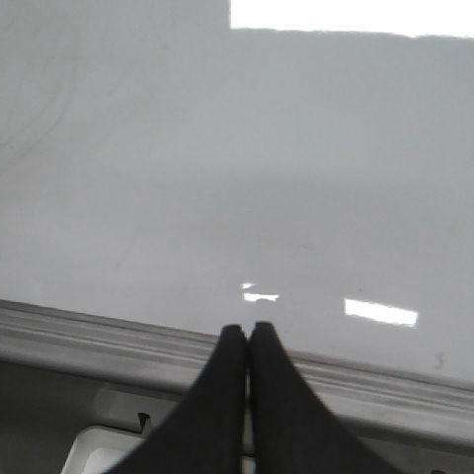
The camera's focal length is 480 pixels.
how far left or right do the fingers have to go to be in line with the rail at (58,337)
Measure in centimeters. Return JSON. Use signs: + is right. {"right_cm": -6.2}
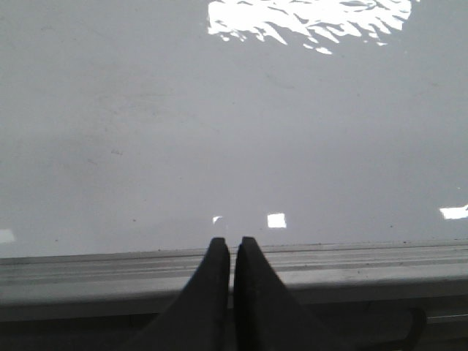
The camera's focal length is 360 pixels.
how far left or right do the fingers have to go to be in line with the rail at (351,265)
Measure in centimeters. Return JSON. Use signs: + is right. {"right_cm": 5.9}
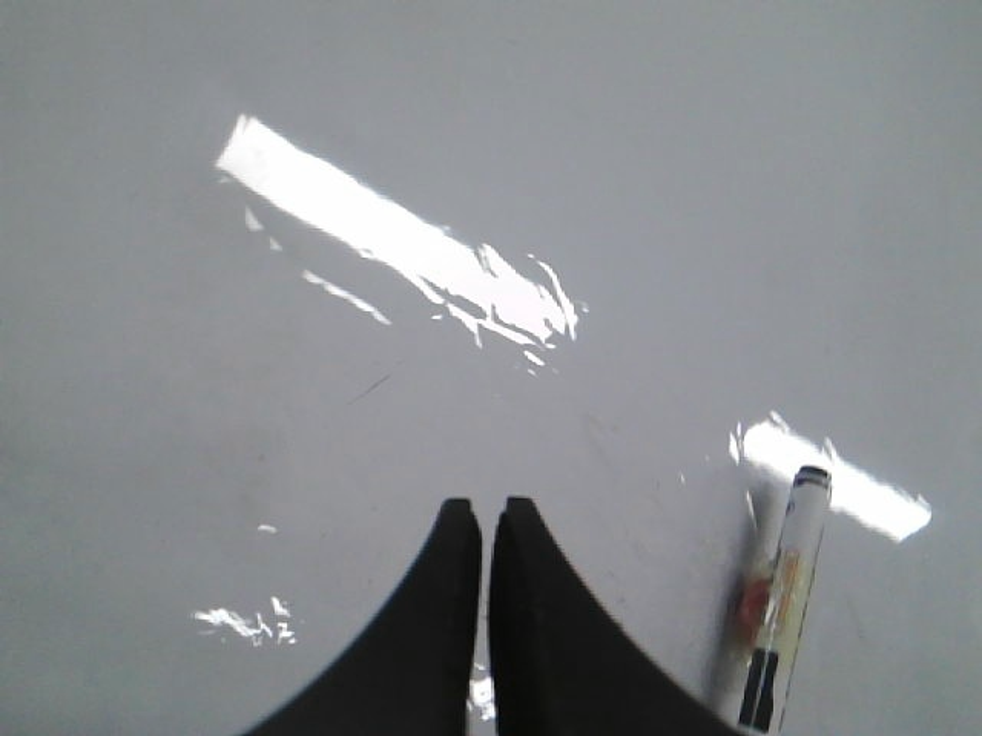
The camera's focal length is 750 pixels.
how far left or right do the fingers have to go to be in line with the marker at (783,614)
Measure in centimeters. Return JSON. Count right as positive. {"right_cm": 12.1}
